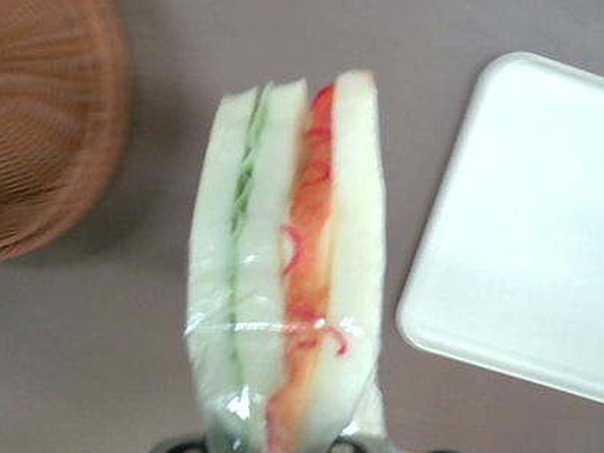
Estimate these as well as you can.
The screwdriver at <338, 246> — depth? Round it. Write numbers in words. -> not in view
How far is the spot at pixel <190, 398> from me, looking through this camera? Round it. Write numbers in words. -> fifty-six centimetres
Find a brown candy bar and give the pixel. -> not found
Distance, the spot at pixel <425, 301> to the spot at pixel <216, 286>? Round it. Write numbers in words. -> thirty-nine centimetres
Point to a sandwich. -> <287, 280>
